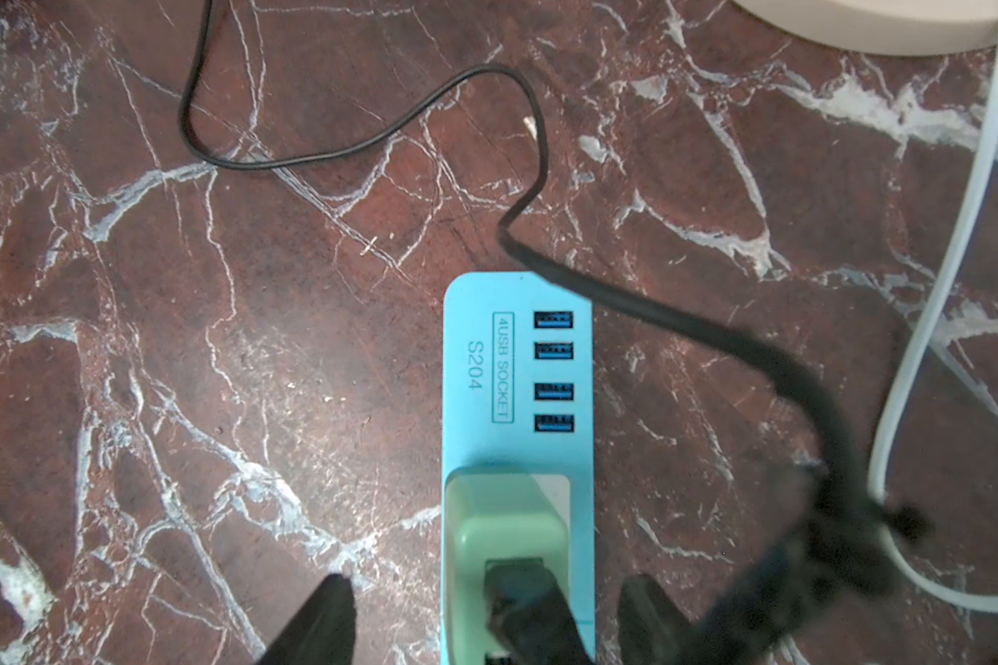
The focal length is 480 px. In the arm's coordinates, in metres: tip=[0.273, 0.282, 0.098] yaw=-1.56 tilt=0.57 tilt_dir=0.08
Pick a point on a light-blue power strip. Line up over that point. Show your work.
Light-blue power strip: pixel (516, 366)
Spot straight below the gripper: (489, 572)
Error right in the picture ~ 0.006 m
Error up in the picture ~ 0.045 m
Picture right, in the arm's axes = (cos(yaw), sin(yaw)) = (cos(-1.56), sin(-1.56)) = (0.011, -1.000)
Picture up, in the arm's axes = (-sin(yaw), cos(yaw)) = (1.000, 0.011)
Move = error right * picture right + error up * picture up = 0.006 * (0.011, -1.000) + 0.045 * (1.000, 0.011) = (0.045, -0.006) m
New position = tip + move = (0.273, 0.282) + (0.045, -0.006) = (0.318, 0.276) m
Distance to move = sqrt(0.045**2 + (-0.006)**2) = 0.045 m
Lined up to begin with (within 0.02 m)? 0.045 >= 0.02, so no
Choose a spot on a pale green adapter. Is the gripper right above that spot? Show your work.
Pale green adapter: pixel (509, 520)
Spot straight below the gripper: (489, 572)
Error right in the picture ~ 0.004 m
Error up in the picture ~ 0.010 m
Picture right, in the arm's axes = (cos(yaw), sin(yaw)) = (cos(-1.56), sin(-1.56)) = (0.011, -1.000)
Picture up, in the arm's axes = (-sin(yaw), cos(yaw)) = (1.000, 0.011)
Move = error right * picture right + error up * picture up = 0.004 * (0.011, -1.000) + 0.010 * (1.000, 0.011) = (0.010, -0.004) m
New position = tip + move = (0.273, 0.282) + (0.010, -0.004) = (0.283, 0.278) m
Distance to move = sqrt(0.010**2 + (-0.004)**2) = 0.011 m
Lined up (within 0.02 m)? 0.011 < 0.02, so yes
